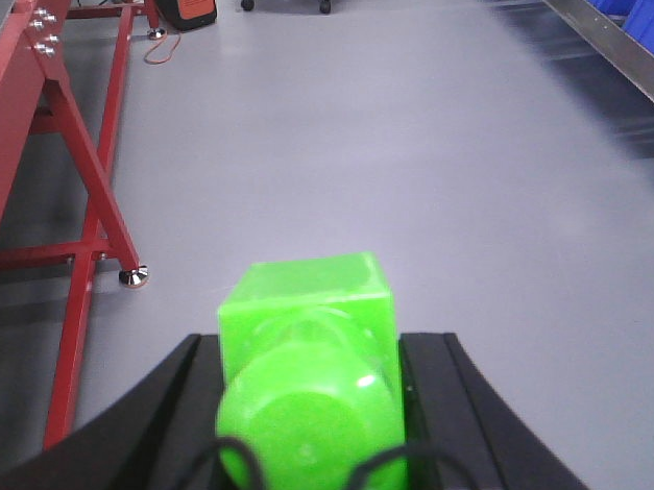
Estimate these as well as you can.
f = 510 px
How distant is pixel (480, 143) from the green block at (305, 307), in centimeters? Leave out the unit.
191
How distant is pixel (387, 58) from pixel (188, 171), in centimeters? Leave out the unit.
105
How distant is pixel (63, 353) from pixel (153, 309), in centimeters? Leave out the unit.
28
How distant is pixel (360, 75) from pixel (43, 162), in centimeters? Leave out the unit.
126
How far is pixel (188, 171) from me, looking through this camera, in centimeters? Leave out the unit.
173
